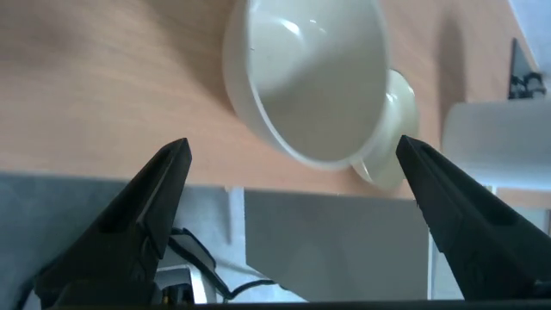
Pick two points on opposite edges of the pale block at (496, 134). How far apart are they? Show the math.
True span: about 13.9 cm
Endpoints: (496, 102), (496, 186)
Span in pixels = 186 - 102 = 84 px
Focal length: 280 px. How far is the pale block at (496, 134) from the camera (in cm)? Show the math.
Depth = focal length * true span / span in pixels = 280 * 13.9 / 84 = 46.3 cm
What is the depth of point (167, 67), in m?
0.173
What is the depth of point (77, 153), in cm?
14.3
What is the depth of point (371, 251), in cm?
62.2
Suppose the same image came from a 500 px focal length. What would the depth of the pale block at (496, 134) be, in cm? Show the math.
Depth = focal length * true span / span in pixels = 500 * 13.9 / 84 = 82.7 cm
